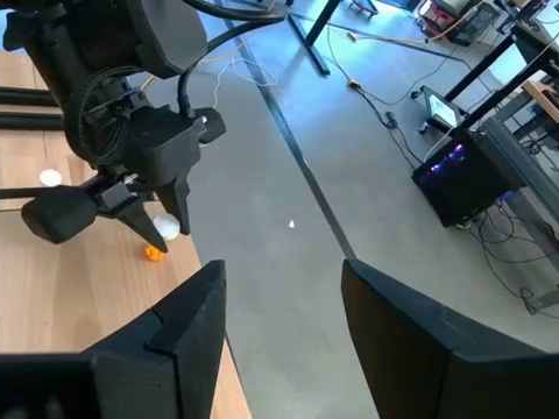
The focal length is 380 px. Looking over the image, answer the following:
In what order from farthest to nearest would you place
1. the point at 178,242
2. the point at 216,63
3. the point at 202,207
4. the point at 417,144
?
the point at 417,144 → the point at 216,63 → the point at 202,207 → the point at 178,242

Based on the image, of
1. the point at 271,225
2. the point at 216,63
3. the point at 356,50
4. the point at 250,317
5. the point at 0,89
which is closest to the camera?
the point at 0,89

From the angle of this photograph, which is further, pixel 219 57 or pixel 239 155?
pixel 219 57

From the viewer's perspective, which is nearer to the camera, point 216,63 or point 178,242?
point 178,242

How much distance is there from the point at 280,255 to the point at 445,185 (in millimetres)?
1422

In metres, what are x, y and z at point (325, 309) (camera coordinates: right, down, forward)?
(0.206, 0.452, 1.731)

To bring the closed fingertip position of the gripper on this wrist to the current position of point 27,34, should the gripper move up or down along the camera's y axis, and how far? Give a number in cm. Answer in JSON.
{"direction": "up", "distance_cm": 15.0}

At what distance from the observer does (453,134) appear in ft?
9.077

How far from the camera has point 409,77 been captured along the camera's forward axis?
3776 millimetres

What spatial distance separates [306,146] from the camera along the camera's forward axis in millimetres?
2360

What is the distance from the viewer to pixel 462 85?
11.357 ft

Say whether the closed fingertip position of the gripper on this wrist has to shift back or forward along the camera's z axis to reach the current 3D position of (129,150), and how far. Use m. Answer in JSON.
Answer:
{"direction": "forward", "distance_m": 0.181}

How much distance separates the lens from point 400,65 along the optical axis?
3.841m

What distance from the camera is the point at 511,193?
2585mm

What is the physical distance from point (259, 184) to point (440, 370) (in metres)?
1.925

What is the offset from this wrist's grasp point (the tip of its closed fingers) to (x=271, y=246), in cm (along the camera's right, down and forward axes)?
(-4.2, 15.4, 167.7)

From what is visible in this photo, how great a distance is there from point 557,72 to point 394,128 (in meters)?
1.065

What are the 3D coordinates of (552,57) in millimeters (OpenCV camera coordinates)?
(1821, -1018, 2627)

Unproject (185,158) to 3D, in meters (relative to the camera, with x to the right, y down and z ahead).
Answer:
(-0.077, -0.042, 0.306)

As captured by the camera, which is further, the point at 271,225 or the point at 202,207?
the point at 271,225

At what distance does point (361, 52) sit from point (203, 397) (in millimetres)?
3872

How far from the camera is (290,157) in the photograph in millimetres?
2222

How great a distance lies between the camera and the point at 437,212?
2.651 m

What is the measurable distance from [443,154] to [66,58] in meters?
2.674

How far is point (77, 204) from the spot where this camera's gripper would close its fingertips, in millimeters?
241

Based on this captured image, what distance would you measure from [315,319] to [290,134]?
1.168m

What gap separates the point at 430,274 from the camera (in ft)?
7.312
